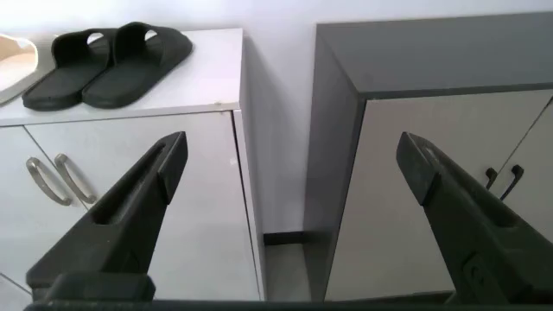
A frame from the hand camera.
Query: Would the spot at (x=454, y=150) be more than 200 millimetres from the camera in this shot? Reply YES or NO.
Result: YES.
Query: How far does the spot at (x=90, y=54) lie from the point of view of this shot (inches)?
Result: 18.5 inches.
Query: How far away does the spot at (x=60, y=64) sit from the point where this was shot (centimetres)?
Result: 45.1 centimetres.
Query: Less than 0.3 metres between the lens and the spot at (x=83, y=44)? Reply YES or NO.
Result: NO.
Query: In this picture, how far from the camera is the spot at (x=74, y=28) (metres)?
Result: 0.546 metres.
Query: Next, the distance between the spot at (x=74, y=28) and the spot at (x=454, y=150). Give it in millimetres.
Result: 743 millimetres.
